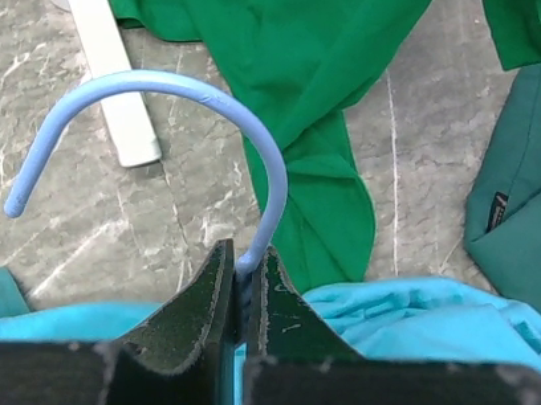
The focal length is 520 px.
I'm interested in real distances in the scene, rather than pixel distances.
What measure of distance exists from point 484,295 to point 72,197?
0.301 m

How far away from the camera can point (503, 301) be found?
37.1 centimetres

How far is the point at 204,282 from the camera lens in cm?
11.1

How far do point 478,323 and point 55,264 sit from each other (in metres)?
0.274

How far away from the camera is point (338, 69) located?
0.967ft

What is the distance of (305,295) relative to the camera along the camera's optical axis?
35.0cm

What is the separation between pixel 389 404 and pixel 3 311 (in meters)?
0.327

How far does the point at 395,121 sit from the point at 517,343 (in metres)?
0.207

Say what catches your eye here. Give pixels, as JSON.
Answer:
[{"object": "thin light-blue wire hanger", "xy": [169, 78]}]

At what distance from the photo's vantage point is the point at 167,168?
38.8 cm

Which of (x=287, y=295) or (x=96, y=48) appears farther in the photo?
(x=96, y=48)

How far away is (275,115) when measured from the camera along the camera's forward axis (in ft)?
1.206

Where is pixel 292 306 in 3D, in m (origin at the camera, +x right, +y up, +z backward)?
(0.004, -0.019, -0.096)

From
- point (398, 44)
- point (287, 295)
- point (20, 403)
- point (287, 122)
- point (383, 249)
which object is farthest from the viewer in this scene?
point (383, 249)

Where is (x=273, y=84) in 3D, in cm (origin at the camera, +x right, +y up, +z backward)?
(0.2, 8.2, -35.7)

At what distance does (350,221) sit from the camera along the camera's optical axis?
373mm

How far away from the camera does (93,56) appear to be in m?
0.391

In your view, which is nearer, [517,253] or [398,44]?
[398,44]
